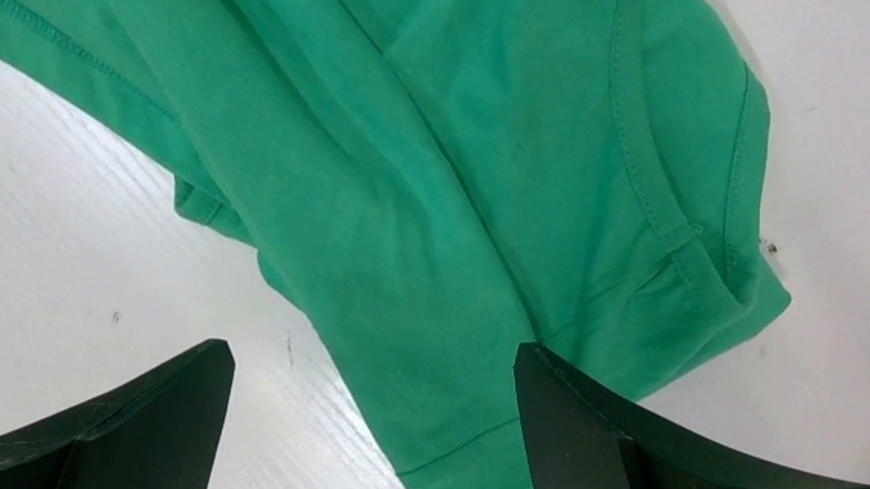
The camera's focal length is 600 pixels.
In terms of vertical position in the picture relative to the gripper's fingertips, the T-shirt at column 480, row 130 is further up.
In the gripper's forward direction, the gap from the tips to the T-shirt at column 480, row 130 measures 8.1 cm.
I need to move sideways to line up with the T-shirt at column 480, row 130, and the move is 3.3 cm to the right.
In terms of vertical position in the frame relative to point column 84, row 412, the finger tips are further up.
